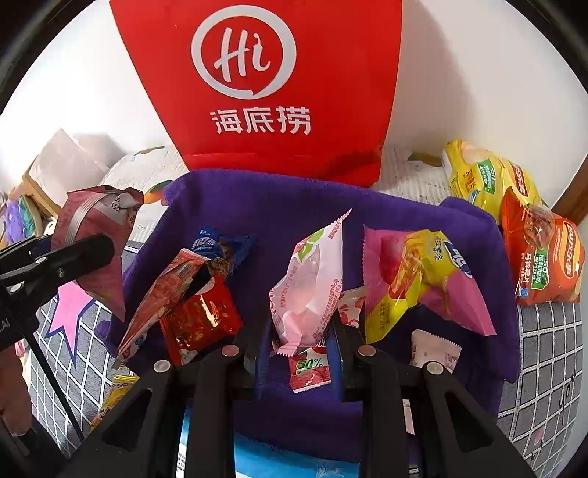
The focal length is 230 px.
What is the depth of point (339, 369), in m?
0.073
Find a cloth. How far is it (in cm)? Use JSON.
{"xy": [265, 206], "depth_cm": 21.3}
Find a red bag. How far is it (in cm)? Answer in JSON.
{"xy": [265, 88], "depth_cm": 13.9}
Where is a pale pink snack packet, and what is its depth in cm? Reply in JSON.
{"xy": [312, 287], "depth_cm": 9.6}
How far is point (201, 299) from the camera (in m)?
0.161
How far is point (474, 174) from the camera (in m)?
0.181
